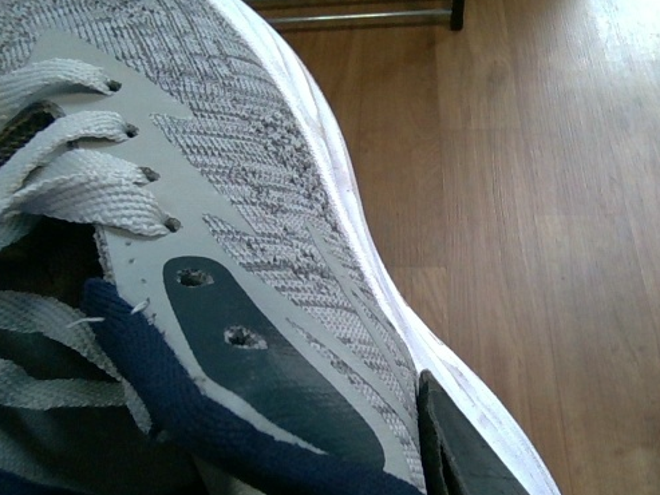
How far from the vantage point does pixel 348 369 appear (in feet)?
0.25

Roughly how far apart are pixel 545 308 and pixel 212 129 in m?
0.54

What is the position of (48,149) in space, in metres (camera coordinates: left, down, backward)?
(0.047, -0.016, -0.091)

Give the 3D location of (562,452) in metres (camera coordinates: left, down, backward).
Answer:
(-0.229, 0.202, -0.503)

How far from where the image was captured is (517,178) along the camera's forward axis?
0.66 metres

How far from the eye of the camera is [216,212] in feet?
0.29

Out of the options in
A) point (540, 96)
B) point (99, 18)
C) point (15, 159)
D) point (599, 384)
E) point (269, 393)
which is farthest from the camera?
point (540, 96)

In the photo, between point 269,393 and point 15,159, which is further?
point 15,159

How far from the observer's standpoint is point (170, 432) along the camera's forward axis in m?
0.06

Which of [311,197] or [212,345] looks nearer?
[212,345]

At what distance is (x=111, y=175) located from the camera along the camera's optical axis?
0.08 metres

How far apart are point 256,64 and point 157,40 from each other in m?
0.02

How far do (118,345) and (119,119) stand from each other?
0.168 feet

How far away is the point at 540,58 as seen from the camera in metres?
0.76

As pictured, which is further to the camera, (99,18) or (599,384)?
(599,384)

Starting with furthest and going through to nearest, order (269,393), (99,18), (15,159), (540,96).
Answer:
1. (540,96)
2. (99,18)
3. (15,159)
4. (269,393)

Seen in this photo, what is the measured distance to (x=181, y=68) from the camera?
11.6 cm

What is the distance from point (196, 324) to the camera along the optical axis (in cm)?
6.9

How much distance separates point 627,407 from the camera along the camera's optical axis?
0.51 meters

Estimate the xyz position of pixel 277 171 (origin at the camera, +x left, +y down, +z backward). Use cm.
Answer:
(1.0, -1.5, -10.7)

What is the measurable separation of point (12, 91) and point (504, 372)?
52.9cm

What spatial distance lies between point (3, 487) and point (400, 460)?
0.07 meters

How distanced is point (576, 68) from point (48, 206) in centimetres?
79.6
